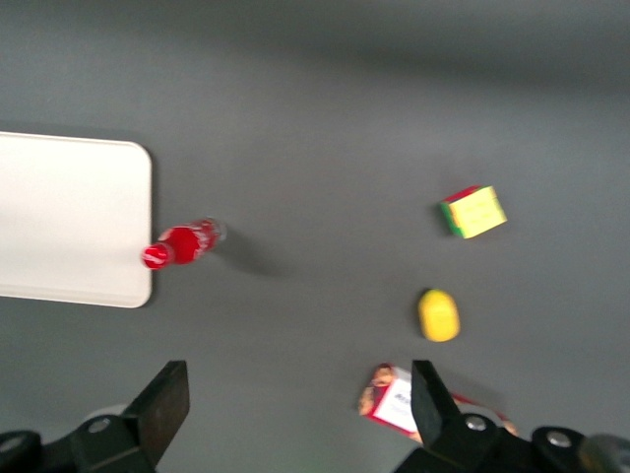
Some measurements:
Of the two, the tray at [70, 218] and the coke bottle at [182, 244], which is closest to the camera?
The coke bottle
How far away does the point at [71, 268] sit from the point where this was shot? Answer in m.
0.615 meters
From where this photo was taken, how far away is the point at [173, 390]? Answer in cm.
12.8 centimeters
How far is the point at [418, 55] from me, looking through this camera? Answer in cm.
55.1 centimeters
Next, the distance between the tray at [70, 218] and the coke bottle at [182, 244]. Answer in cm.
28.2 centimeters
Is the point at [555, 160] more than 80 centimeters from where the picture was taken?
No
